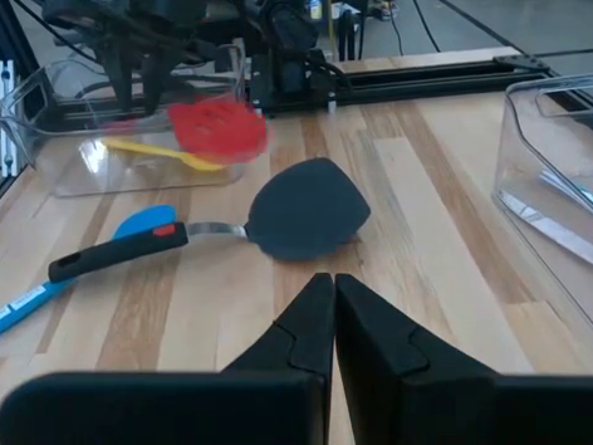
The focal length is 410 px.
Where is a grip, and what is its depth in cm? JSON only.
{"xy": [165, 238], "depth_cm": 35.6}
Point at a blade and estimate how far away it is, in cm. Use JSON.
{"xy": [559, 233], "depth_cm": 36.7}
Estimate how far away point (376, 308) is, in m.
0.08
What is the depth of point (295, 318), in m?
0.07
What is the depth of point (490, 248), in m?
0.36
